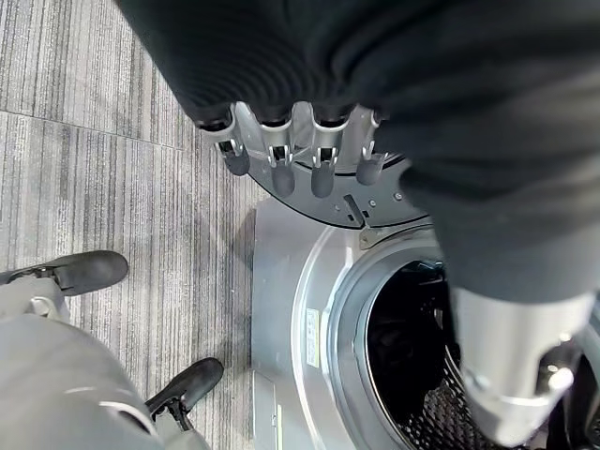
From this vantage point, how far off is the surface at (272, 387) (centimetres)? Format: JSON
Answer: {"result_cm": 57.6}
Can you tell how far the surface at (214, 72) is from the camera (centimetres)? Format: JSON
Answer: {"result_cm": 7.6}
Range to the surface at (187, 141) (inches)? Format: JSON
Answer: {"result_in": 23.1}
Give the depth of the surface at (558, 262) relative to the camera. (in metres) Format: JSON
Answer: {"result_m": 0.069}
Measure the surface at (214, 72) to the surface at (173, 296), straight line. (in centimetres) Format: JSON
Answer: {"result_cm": 56.7}
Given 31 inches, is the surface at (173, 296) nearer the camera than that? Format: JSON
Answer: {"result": true}
